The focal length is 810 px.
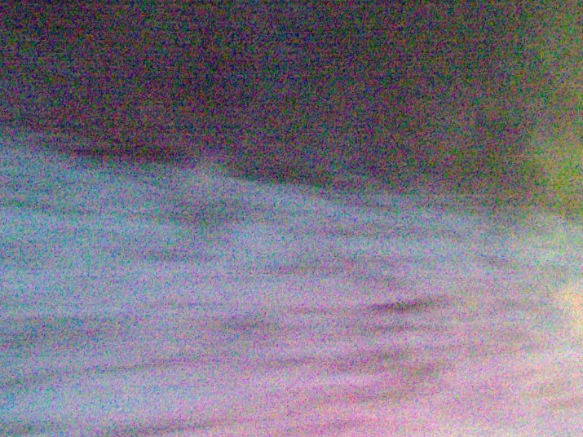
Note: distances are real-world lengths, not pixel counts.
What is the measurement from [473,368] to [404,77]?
12.7 feet

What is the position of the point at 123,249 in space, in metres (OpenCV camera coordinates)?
(-1.14, 0.20, 5.42)

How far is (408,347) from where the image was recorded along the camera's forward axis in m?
6.17

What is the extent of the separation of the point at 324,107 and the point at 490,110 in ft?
12.2

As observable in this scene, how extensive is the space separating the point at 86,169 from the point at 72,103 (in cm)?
92

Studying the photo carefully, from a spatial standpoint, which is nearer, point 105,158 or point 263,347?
point 263,347

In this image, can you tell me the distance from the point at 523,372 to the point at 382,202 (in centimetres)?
238

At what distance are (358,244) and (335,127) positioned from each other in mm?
2402

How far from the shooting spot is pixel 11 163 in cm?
574

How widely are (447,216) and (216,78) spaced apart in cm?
297

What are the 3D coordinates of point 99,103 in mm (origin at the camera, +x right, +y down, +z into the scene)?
(-1684, -961, 7014)

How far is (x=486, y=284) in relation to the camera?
7.68m

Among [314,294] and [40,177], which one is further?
[314,294]

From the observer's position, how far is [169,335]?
16.2 ft

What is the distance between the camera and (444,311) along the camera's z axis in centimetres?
697

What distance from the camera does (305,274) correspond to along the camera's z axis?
6300mm

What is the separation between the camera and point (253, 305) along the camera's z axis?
18.6ft

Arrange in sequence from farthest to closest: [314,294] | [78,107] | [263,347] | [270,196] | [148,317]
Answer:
[270,196], [78,107], [314,294], [263,347], [148,317]

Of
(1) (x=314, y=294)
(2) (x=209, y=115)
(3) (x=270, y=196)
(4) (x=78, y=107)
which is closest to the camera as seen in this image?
(1) (x=314, y=294)

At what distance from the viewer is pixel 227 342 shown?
5.18 meters

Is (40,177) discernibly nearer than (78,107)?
Yes

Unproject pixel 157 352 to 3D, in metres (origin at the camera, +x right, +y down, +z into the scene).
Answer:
(-0.80, 0.77, 4.77)

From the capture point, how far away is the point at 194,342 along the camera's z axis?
5.00 meters
